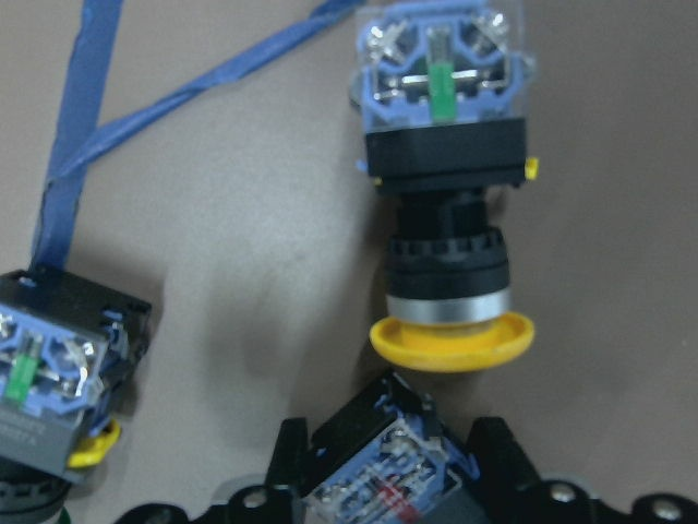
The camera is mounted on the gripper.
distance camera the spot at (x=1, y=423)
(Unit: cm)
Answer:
approx. 11.7 centimetres
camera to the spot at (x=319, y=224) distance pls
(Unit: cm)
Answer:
approx. 13.6 centimetres
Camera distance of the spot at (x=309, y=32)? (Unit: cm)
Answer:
approx. 12.4 centimetres
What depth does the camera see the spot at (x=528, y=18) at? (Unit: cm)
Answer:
approx. 12.4 centimetres
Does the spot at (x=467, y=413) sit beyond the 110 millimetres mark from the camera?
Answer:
yes
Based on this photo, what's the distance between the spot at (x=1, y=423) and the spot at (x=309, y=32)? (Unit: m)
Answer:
approx. 0.118 metres
